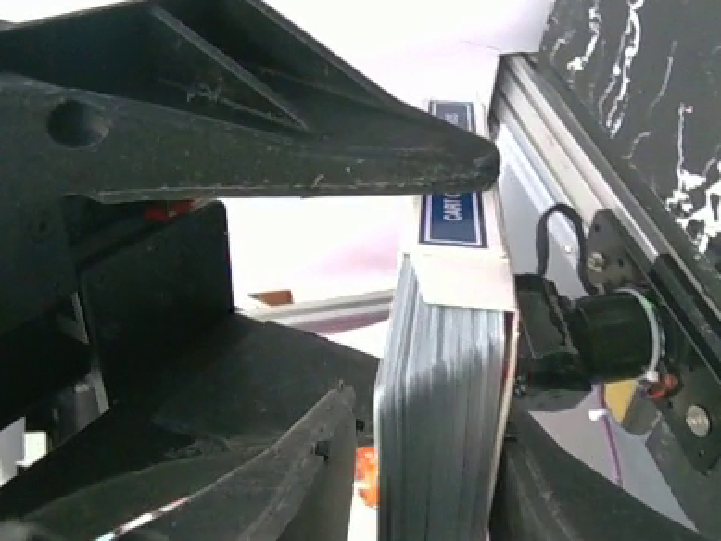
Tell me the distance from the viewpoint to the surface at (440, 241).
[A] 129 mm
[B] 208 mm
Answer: A
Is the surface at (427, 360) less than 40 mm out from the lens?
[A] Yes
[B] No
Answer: B
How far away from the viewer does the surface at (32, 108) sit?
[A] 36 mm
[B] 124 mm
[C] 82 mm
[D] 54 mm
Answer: B
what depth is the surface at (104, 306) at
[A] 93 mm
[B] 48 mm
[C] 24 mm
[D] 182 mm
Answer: D
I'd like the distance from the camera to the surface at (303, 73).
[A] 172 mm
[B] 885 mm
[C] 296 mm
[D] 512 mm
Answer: A
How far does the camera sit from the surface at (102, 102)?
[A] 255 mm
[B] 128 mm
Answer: B
